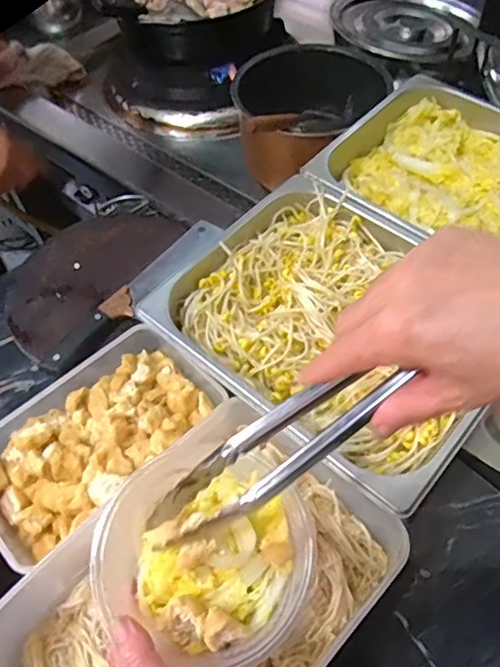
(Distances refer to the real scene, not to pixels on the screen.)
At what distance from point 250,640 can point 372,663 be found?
0.189 meters

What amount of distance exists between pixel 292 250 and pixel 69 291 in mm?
296

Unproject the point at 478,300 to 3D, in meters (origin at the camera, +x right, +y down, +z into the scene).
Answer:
(0.093, -0.014, 0.215)

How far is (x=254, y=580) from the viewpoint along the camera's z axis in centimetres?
36.2

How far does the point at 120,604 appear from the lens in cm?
37.1

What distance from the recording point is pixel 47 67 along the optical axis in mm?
1111

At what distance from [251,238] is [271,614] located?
0.398 meters

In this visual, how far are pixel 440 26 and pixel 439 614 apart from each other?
37.56 inches

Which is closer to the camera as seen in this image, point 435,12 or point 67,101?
point 435,12

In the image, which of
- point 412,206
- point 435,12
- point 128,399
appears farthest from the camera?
point 435,12

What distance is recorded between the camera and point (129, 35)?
991 millimetres

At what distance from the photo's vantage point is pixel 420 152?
706mm

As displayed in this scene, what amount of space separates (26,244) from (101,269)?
1.400 meters

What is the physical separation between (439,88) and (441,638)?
0.678 metres

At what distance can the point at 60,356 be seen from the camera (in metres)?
0.598

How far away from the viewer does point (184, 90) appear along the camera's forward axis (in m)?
1.003

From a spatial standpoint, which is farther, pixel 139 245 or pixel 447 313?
pixel 139 245

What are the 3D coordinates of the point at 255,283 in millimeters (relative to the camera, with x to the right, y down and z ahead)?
(7, -55, 593)

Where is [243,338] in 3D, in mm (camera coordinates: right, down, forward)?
(-6, 5, 536)

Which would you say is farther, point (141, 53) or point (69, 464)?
point (141, 53)

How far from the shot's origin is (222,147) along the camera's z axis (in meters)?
1.009

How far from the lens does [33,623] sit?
465mm

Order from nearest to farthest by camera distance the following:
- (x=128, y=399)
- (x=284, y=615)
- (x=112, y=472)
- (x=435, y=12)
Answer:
(x=284, y=615), (x=112, y=472), (x=128, y=399), (x=435, y=12)
